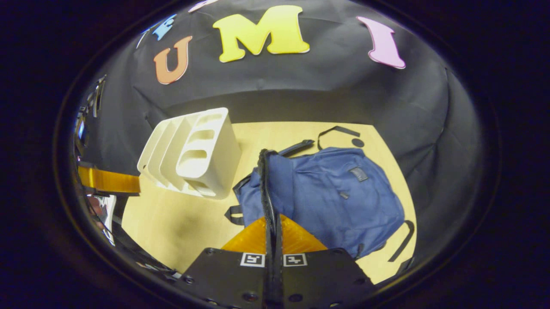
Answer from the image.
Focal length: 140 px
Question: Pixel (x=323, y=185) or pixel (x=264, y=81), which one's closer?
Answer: Should be pixel (x=323, y=185).

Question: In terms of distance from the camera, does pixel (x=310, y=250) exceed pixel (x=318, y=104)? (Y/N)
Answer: N

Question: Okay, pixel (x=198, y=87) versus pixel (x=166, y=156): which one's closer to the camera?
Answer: It looks like pixel (x=166, y=156) is nearer.

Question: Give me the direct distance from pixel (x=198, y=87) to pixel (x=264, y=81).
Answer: Around 334 millimeters.

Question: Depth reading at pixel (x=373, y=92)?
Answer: It's roughly 383 millimeters from the lens.

